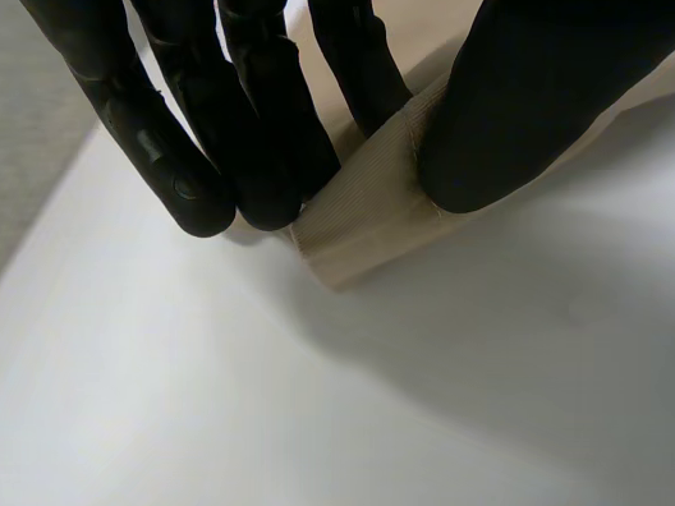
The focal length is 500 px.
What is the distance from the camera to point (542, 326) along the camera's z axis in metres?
0.129

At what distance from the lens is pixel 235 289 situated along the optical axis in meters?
0.220

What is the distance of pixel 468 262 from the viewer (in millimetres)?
150

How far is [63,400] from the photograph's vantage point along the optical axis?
0.911 ft

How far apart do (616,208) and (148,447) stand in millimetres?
194

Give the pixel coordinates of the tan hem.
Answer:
(362, 212)

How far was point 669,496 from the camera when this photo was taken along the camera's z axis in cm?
10.0

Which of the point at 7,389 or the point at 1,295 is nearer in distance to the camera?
the point at 7,389

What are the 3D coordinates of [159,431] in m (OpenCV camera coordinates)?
(-0.075, 0.074, 0.209)

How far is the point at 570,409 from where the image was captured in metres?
0.117

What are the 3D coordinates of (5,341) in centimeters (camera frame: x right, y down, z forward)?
(-26.1, 7.0, 38.8)

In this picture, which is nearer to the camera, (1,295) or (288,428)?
(288,428)

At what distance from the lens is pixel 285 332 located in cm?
18.8

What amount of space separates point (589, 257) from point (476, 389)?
0.045m

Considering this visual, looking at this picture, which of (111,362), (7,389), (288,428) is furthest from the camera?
(7,389)

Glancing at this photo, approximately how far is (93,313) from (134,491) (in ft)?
0.442

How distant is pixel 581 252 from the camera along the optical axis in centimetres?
13.1

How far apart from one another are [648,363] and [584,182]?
5.1cm
